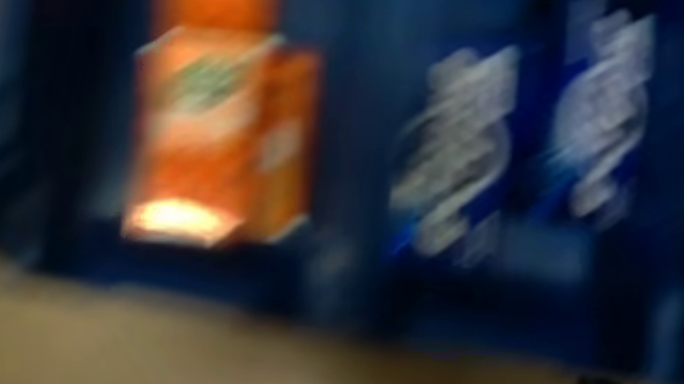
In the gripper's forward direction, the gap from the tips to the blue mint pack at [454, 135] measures 0.116m.
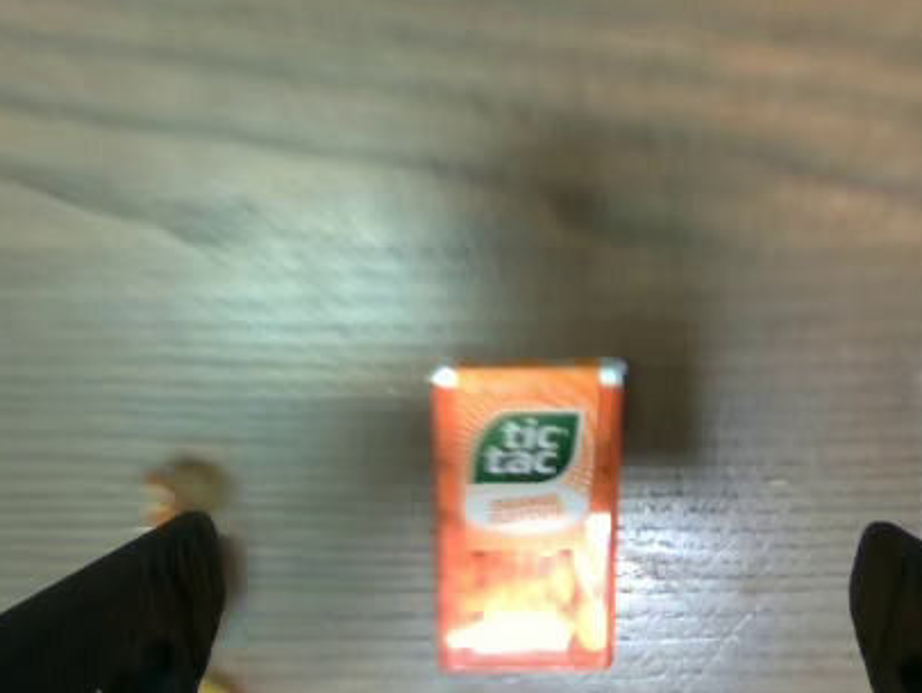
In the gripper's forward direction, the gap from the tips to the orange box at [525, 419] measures 0.048m.
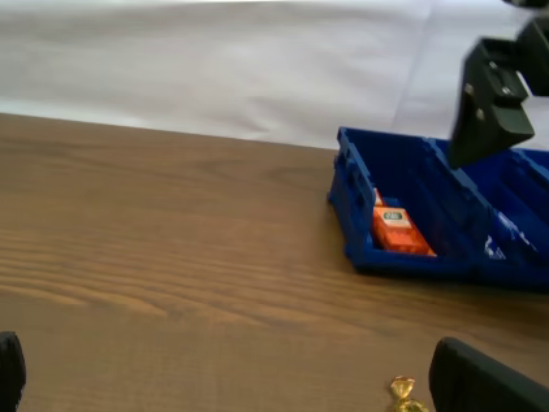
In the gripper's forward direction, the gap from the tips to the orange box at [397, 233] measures 0.272m.
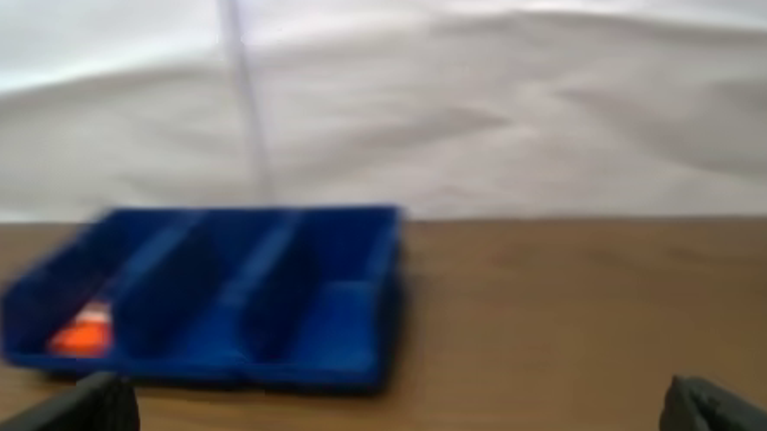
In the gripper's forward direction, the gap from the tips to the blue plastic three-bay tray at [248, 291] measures 0.249m.
